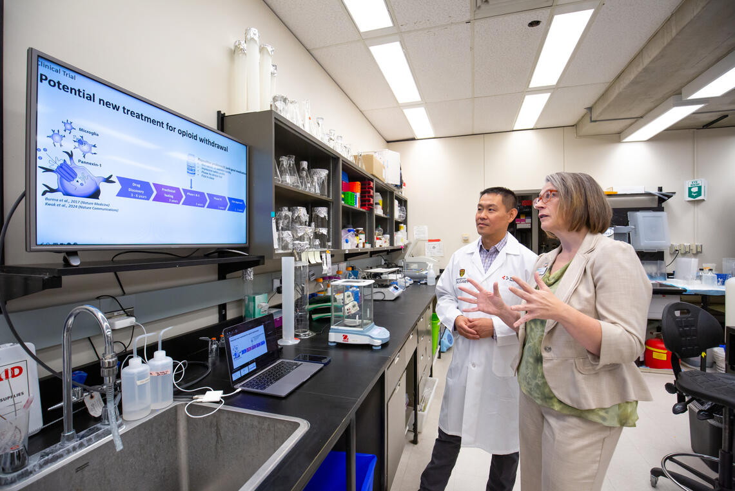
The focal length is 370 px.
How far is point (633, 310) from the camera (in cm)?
108.5
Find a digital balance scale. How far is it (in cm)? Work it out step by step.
Pixel: (354, 315)
Edges: (344, 279), (363, 344)
Apparent size = sqrt((363 - 344)**2 + (344 - 279)**2) = 68 px
Real size ~ 30.6 cm
Distance = focal length * real size / apparent size = 370 * 30.6 / 68 = 166.5 cm
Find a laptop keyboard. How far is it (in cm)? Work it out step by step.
Pixel: (271, 375)
Edges: (243, 386), (300, 363)
Apparent size = sqrt((300 - 243)**2 + (386 - 363)**2) = 61 px
Real size ~ 20.6 cm
Distance = focal length * real size / apparent size = 370 * 20.6 / 61 = 125.0 cm
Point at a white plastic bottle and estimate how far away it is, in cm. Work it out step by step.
Pixel: (136, 386)
Edges: (135, 419), (138, 336)
Apparent size = sqrt((138 - 135)**2 + (419 - 336)**2) = 83 px
Real size ~ 22.5 cm
Distance = focal length * real size / apparent size = 370 * 22.5 / 83 = 100.3 cm
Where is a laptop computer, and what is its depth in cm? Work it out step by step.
Pixel: (262, 359)
Edges: (225, 328), (295, 387)
Apparent size = sqrt((295 - 225)**2 + (387 - 328)**2) = 92 px
Real size ~ 31.0 cm
Distance = focal length * real size / apparent size = 370 * 31.0 / 92 = 124.7 cm
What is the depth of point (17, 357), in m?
0.909
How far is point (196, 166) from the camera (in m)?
1.345
